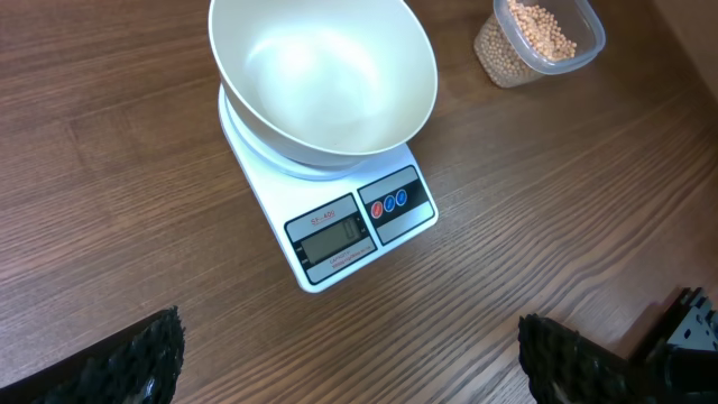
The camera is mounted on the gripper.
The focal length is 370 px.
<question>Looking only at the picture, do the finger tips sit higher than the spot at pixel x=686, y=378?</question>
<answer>Yes.</answer>
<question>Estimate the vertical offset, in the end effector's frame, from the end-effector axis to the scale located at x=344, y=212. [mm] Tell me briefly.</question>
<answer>It's 72 millimeters down in the gripper's frame.</answer>
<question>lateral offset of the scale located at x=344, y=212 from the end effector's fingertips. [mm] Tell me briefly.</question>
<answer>12 millimeters left, roughly.</answer>
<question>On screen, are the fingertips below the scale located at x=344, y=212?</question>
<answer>Yes.</answer>
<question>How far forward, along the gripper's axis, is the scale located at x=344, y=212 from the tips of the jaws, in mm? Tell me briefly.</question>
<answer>About 205 millimeters.</answer>
